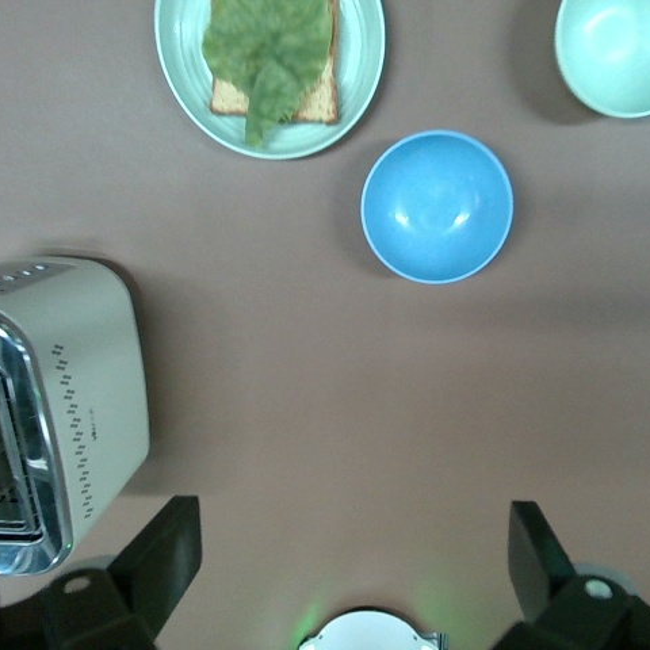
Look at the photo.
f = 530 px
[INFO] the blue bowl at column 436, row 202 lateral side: right
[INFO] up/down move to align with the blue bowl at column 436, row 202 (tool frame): up: 156 mm
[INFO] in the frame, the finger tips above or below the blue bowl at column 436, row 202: below
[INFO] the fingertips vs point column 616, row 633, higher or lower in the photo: higher
